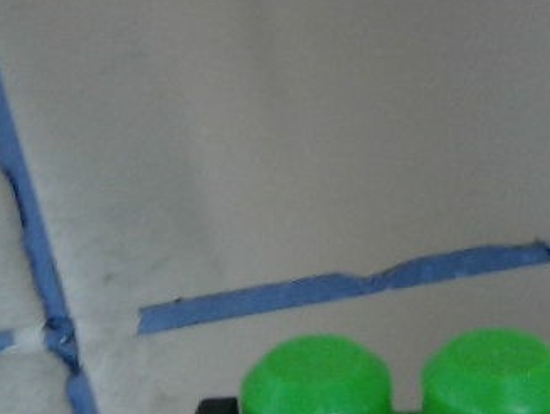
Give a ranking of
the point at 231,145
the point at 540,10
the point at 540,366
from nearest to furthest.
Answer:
the point at 540,366, the point at 540,10, the point at 231,145

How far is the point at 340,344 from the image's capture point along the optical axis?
0.461ft

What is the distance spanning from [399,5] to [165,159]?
0.306ft

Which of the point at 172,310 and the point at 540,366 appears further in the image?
the point at 172,310

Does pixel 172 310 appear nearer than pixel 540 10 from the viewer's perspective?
No

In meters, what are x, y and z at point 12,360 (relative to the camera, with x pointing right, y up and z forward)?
(-0.093, -0.055, 0.295)

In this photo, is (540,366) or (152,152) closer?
(540,366)

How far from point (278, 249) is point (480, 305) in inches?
2.87

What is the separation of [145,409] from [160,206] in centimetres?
7.7

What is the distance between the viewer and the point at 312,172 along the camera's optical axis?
26.4cm

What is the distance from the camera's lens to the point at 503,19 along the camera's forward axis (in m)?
0.24

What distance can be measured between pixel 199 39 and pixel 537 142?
11.7 cm

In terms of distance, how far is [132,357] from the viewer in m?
0.29

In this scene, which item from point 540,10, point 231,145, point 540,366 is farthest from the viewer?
point 231,145

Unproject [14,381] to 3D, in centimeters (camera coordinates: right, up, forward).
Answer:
(-9.3, -6.2, 29.7)

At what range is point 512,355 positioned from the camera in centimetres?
13.1

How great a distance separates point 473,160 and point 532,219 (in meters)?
0.03

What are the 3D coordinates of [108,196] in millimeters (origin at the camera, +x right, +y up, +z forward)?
(-57, 4, 274)

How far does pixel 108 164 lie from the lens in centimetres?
27.1

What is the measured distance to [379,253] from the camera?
0.883 ft

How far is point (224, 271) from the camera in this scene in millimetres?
277

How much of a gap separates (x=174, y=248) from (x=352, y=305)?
6.5cm

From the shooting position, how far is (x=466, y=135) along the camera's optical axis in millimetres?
255
